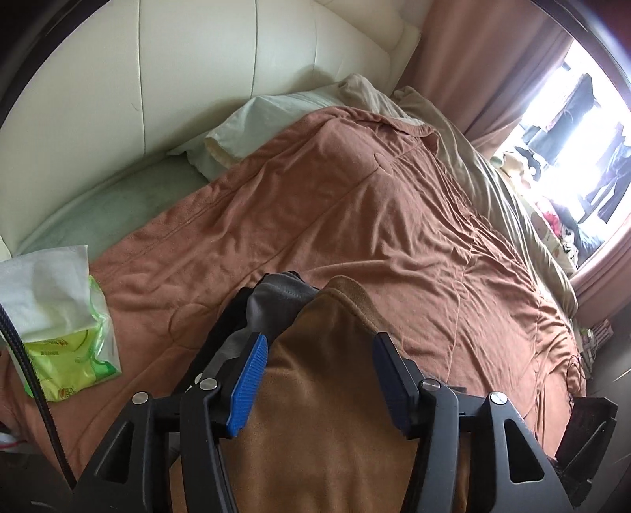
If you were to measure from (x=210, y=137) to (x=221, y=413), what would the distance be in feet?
1.18

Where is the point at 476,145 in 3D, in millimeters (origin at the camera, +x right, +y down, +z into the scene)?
(888, -713, 996)

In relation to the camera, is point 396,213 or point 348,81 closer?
point 396,213

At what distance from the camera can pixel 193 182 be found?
0.35 meters

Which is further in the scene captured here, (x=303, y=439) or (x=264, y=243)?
(x=264, y=243)

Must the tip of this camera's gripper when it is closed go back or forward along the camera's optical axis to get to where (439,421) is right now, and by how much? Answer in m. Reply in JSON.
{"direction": "back", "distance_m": 0.076}

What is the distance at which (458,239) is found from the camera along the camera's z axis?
55.0 cm

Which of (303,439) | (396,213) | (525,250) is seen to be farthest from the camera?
(525,250)

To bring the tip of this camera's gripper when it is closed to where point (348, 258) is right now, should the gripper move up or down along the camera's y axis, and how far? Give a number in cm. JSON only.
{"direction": "up", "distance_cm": 5.7}

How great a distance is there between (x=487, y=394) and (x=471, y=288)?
259 mm

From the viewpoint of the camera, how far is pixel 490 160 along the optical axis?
104.1 centimetres

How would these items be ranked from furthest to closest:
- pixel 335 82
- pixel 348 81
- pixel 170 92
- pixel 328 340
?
1. pixel 335 82
2. pixel 348 81
3. pixel 170 92
4. pixel 328 340

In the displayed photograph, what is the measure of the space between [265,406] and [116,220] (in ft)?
1.04

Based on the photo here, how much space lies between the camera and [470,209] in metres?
0.71

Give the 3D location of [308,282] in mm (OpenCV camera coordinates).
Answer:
(-10, 11, 312)

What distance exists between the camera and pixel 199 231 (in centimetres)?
27.9

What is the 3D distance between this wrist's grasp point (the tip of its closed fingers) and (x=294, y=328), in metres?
0.06

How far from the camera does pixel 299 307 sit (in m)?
0.20

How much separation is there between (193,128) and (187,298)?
28.9cm

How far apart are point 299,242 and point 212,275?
0.404 feet

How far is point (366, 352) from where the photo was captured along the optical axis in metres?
0.19

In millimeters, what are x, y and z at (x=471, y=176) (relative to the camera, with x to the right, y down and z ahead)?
(600, -373, 744)

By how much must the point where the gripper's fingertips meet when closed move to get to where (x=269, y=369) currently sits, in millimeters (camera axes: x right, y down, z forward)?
(-34, 35, 36)

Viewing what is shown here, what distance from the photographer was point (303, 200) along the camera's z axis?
1.101ft

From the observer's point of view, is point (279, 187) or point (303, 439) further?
point (279, 187)

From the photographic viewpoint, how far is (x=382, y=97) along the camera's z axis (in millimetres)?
583

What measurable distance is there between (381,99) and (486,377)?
0.73 m
